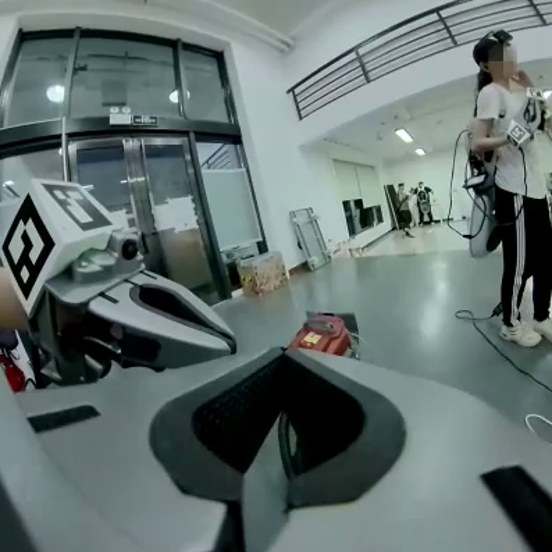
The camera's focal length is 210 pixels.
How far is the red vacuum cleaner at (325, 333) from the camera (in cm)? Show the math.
Actual span ~ 21.8 cm
Edge pixels: (299, 329), (350, 337)
Span in the image = sqrt((350 - 299)**2 + (337 - 329)**2) = 52 px
Distance = focal length * actual span / span in the image = 210 * 21.8 / 52 = 88.0 cm
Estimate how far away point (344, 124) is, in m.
3.360
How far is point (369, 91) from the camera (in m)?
2.858
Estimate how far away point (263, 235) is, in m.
3.628
